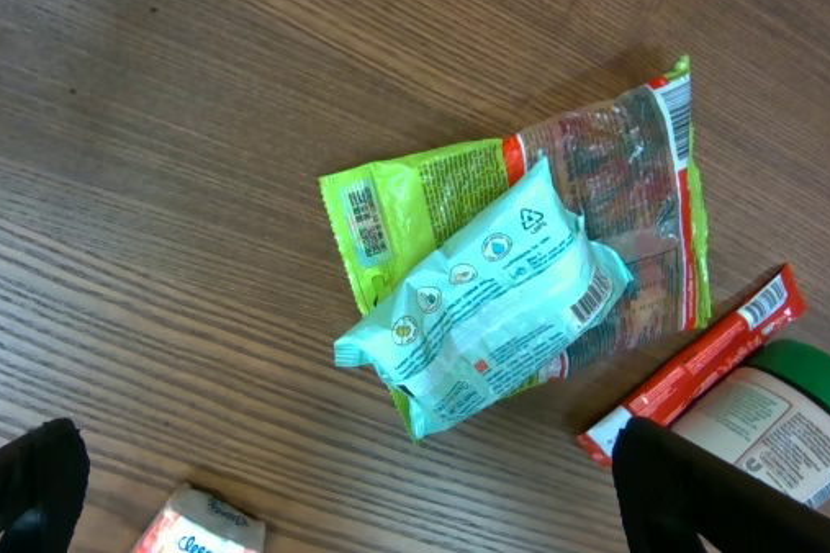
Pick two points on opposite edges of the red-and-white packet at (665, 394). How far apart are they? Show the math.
Real span ≈ 15.1 cm
Edge pixels: (591, 455), (796, 287)
Span in pixels = √((796 - 591)² + (455 - 287)²) = 265 px
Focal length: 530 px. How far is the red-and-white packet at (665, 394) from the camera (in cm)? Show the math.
Distance = focal length · real span / span in pixels = 530 · 15.1 / 265 = 30.2 cm
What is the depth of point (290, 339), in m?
0.257
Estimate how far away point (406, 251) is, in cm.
24.5
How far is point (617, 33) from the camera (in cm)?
24.5
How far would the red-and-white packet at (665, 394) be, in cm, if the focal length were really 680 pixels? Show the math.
Distance = focal length · real span / span in pixels = 680 · 15.1 / 265 = 38.7 cm
